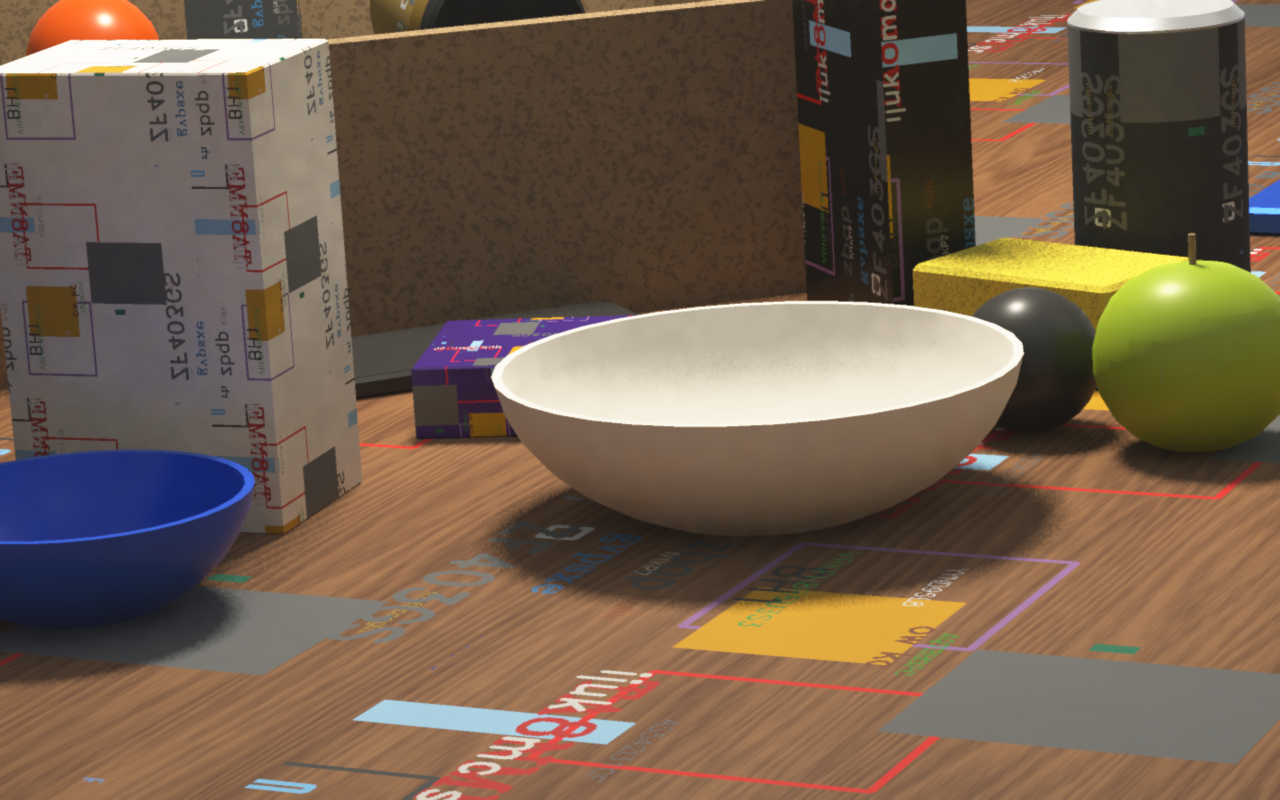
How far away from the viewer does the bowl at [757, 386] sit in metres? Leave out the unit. 1.4
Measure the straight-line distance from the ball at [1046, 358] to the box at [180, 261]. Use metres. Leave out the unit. 0.3
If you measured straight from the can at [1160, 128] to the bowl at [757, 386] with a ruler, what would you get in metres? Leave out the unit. 0.2
